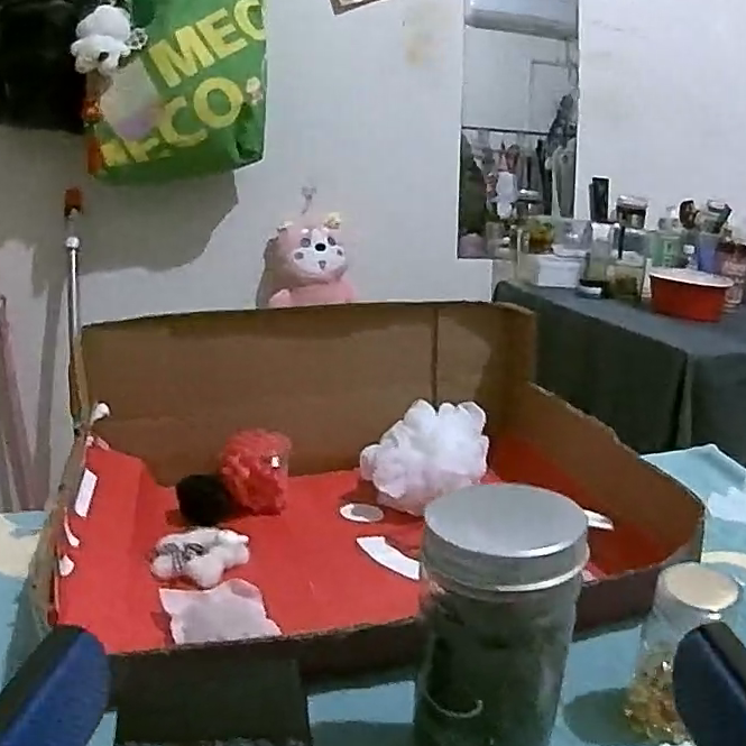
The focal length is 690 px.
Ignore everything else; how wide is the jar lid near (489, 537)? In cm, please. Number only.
5.3
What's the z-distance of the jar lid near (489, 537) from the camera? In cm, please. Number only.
21.7
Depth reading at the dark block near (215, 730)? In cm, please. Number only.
20.9
